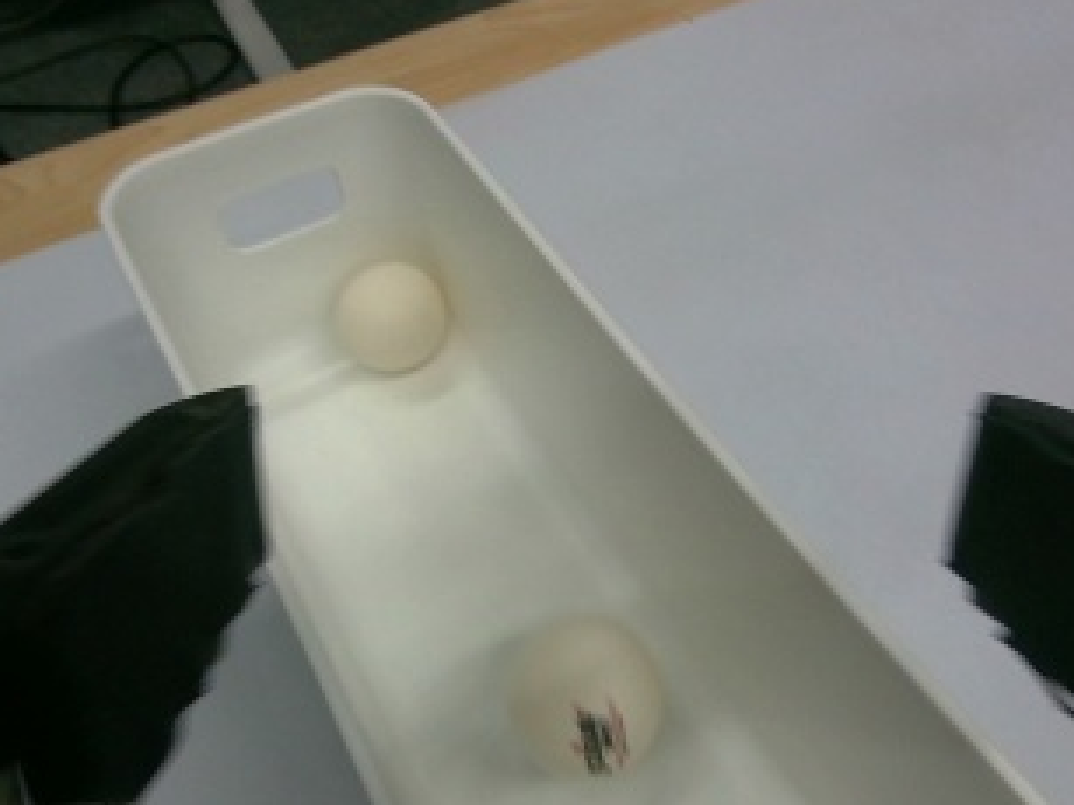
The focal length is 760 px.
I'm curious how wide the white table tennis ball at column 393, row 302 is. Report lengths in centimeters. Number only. 3.8
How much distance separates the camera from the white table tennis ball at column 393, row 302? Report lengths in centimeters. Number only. 26.8
